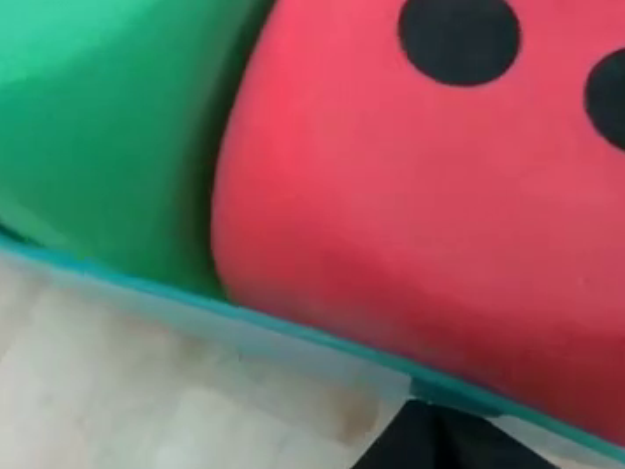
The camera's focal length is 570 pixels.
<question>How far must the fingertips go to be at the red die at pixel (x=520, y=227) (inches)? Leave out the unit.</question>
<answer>1.8</answer>
